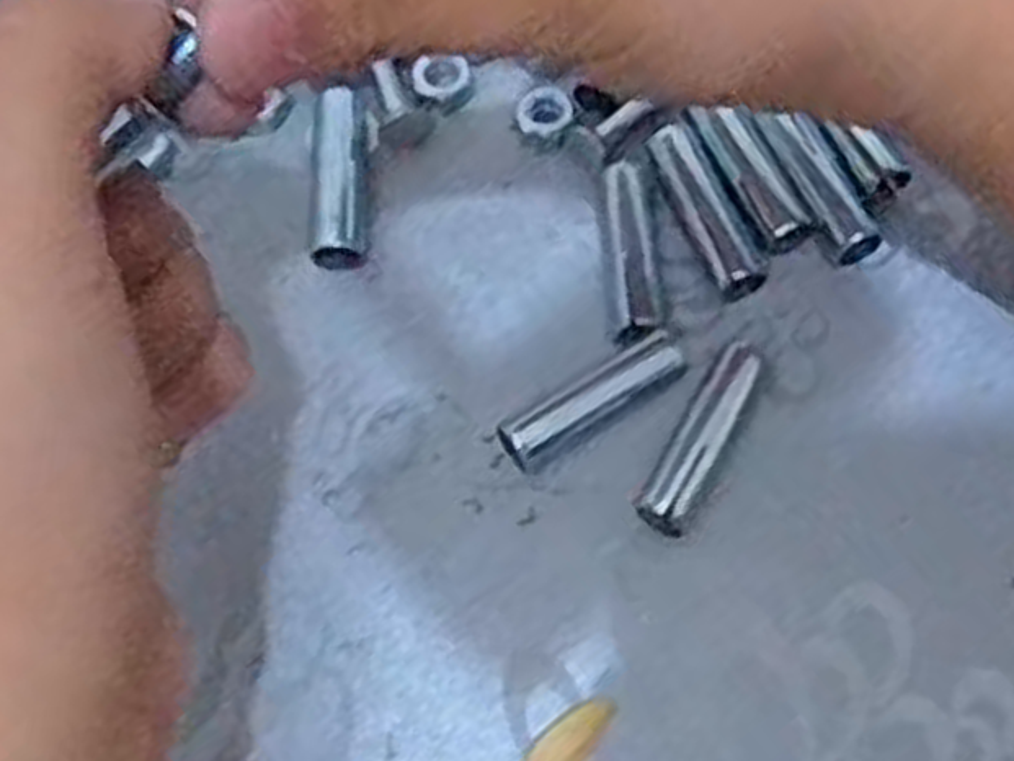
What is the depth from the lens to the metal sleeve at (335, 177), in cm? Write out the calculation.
Opposite edges: (343, 84), (338, 270)
Real size across the view ≈ 4.0 cm
Apparent size = √((343 − 338)² + (270 − 84)²) = 186 px
Focal length ≈ 1300 px
Distance = focal length × real size ÷ apparent size = 1300 × 4.0 ÷ 186 = 28.0 cm
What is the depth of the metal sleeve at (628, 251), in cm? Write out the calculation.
Opposite edges: (624, 156), (638, 340)
Real size across the view ≈ 3.9 cm
Apparent size = √((638 − 624)² + (340 − 156)²) = 185 px
Distance = focal length × real size ÷ apparent size = 1300 × 3.9 ÷ 185 = 27.4 cm
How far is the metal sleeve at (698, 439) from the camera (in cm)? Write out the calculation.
Opposite edges: (754, 346), (654, 530)
Real size across the view ≈ 4.1 cm
Apparent size = √((754 − 654)² + (530 − 346)²) = 209 px
Distance = focal length × real size ÷ apparent size = 1300 × 4.1 ÷ 209 = 25.5 cm
